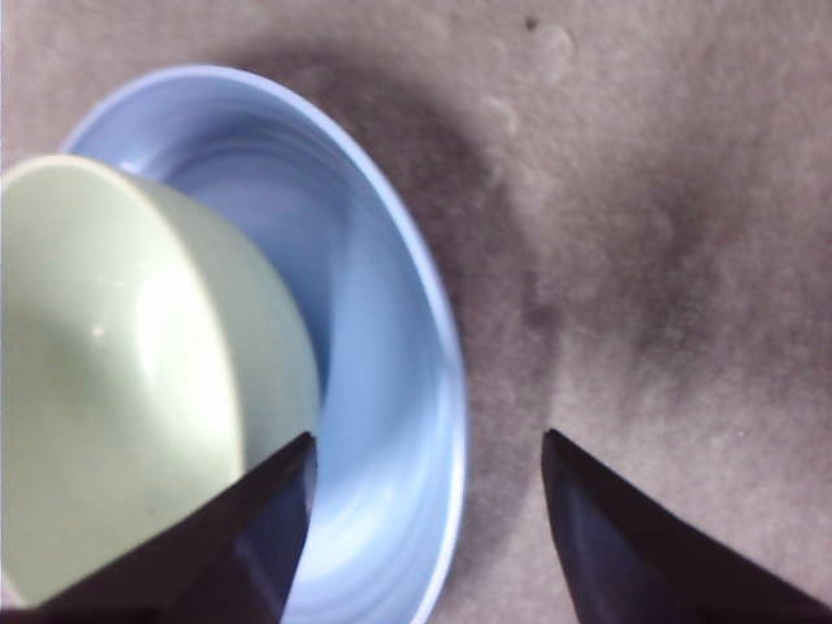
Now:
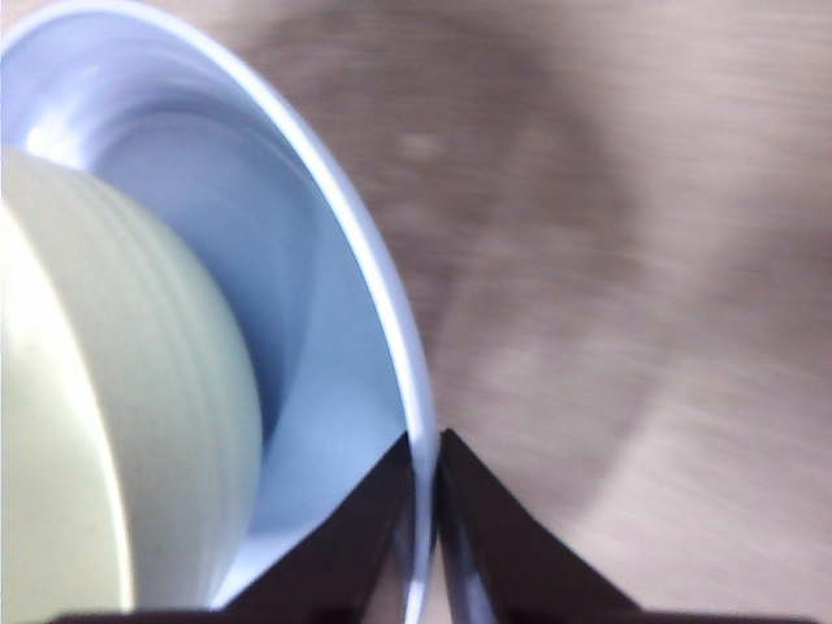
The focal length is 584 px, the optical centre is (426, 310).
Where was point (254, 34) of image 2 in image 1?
[6, 66]
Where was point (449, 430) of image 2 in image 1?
on the gripper
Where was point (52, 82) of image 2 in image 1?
out of view
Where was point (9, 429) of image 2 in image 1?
out of view
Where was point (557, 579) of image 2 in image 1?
on the gripper
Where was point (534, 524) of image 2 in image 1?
on the gripper
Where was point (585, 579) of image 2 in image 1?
on the gripper
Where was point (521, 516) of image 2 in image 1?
on the gripper
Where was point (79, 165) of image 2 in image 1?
out of view
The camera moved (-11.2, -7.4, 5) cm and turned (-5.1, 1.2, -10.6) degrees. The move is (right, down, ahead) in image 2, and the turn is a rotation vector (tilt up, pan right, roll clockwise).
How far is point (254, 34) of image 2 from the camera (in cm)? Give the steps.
In image 1: (6, 66)
Lens distortion: small
Corrected for the turn = (6, 66) rotated by (5.1, -1.2, 10.6) degrees = (27, -82)
Parallax in x = 27 - 254 = -227 px
Pixels from centre = 27 - 426 = -399 px
Depth = (focal length * move right - pixels from centre * move ahead) / parallax = (584 * (-11.2) - (-399) * 5) / (-227) = (-6540.8 - (-1995)) / (-227) = -4545.8 / (-227) = 20.0 cm
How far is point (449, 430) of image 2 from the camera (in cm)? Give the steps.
In image 1: it moves with the camera, so can't triangulate
Depth ≈ 12.2 cm
